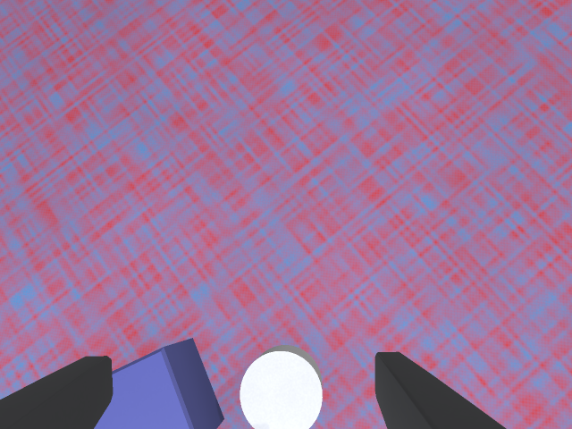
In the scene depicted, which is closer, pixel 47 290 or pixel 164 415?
pixel 164 415

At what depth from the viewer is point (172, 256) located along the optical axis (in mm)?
182

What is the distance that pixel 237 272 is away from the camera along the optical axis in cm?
17.8

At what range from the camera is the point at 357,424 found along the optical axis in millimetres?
162

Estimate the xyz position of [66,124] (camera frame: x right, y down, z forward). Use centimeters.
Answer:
(-11.0, -4.5, 20.0)

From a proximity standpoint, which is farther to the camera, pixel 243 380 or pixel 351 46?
pixel 351 46

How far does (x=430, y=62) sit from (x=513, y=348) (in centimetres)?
13.2

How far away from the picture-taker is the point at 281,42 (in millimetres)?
200

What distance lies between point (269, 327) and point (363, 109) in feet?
0.36

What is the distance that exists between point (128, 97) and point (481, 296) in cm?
18.8

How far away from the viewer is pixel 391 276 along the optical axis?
0.565ft

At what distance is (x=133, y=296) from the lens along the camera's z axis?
18.0 cm

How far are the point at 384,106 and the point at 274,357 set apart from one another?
0.12 meters

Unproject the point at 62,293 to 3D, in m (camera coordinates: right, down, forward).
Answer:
(-0.102, 0.036, 0.183)

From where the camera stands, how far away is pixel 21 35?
0.701 ft

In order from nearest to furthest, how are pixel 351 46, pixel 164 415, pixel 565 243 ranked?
pixel 164 415 < pixel 565 243 < pixel 351 46

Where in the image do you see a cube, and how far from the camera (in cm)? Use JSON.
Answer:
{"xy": [163, 392], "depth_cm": 13.6}

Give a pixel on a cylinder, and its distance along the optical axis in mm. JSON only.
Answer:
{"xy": [281, 390], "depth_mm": 147}

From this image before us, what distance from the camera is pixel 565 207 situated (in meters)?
0.17
